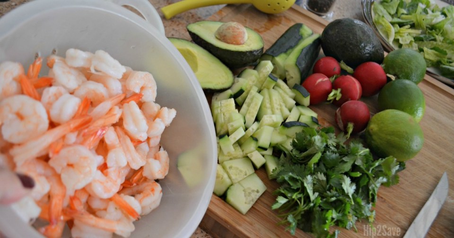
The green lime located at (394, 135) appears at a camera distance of 23.1 inches.
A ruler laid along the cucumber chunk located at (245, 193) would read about 1.6 inches.
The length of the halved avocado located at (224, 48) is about 3.7 inches.
